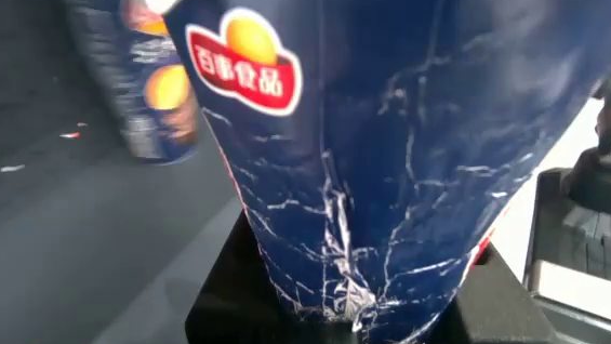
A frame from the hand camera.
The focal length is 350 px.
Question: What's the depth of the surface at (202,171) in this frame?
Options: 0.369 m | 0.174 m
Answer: 0.369 m

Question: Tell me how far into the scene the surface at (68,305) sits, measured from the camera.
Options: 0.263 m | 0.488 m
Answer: 0.263 m

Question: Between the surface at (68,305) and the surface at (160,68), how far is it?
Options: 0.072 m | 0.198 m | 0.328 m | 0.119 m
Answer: 0.198 m

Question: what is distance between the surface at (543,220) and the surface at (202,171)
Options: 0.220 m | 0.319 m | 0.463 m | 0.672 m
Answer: 0.463 m

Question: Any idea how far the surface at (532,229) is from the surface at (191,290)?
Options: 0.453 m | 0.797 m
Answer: 0.453 m

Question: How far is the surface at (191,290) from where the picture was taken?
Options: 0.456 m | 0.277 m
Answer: 0.277 m

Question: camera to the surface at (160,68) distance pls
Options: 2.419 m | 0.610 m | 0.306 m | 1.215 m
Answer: 0.306 m

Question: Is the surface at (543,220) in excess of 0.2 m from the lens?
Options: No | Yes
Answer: Yes

